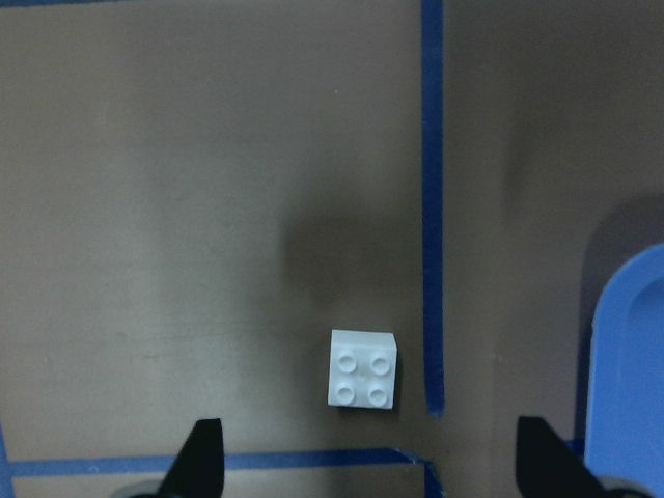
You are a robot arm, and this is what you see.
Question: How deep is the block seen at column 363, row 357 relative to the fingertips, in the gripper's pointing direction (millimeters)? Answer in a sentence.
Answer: Looking down the gripper's axis, the fingertips are behind the block seen at column 363, row 357 by 82 mm.

